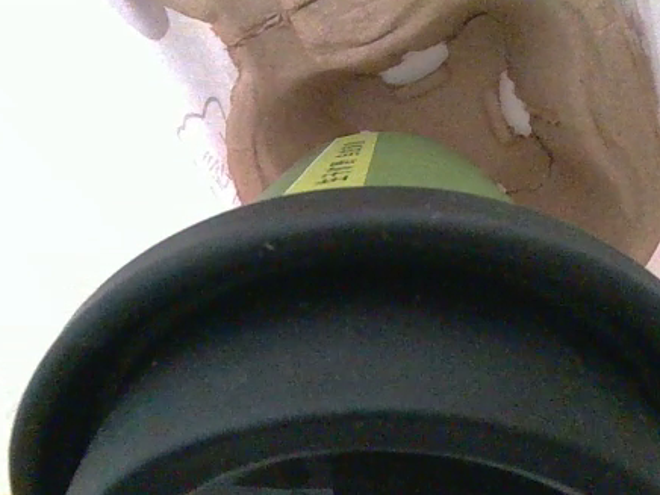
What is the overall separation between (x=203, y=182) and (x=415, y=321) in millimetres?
167

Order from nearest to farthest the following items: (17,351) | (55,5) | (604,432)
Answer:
(604,432)
(55,5)
(17,351)

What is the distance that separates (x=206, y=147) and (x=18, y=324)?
0.386 feet

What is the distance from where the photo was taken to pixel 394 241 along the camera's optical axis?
0.207 ft

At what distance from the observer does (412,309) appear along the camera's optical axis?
65 mm

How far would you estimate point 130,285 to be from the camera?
0.221 ft

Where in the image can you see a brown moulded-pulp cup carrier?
[518,111]

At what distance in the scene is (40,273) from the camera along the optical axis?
0.244 m

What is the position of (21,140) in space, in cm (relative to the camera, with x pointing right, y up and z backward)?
(-11.0, 3.8, -22.2)

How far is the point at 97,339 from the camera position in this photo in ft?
0.224

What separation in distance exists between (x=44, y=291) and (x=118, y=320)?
0.201m

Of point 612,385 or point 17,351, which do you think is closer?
point 612,385

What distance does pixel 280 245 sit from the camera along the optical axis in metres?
0.064

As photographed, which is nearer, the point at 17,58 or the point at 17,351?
the point at 17,58

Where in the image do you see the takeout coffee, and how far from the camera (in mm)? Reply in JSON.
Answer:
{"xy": [382, 370], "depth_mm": 58}

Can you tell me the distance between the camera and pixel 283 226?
0.063 meters

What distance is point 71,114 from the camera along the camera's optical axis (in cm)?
21.6

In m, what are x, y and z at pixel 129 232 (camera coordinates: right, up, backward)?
(-0.075, 0.005, -0.231)
